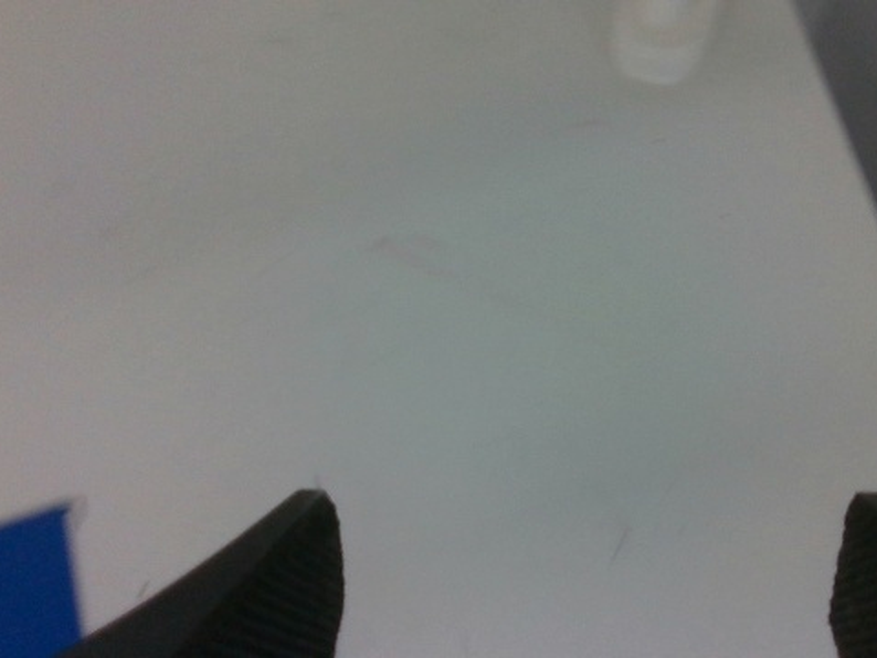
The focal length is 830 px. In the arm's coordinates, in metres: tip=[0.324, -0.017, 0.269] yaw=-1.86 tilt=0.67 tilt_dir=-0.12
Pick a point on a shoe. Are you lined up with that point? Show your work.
Shoe: pixel (662, 39)
Spot straight below the gripper: (636, 575)
Gap right in the image ≈ 0.021 m
Gap up in the image ≈ 0.263 m
Image right, in the arm's axes = (cos(yaw), sin(yaw)) = (cos(-1.86), sin(-1.86)) = (-0.285, -0.958)
Image up, in the arm's axes = (-sin(yaw), cos(yaw)) = (0.958, -0.285)
Move = gap right · image right + gap up · image up = 0.021 · (-0.285, -0.958) + 0.263 · (0.958, -0.285) = (0.246, -0.095) m
Goal = tip + move = (0.324, -0.017) + (0.246, -0.095) = (0.570, -0.112) m
Distance to move = √(0.246² + (-0.095)²) = 0.264 m
Lined up (within 0.02 m)? 0.264 ≥ 0.02, so no
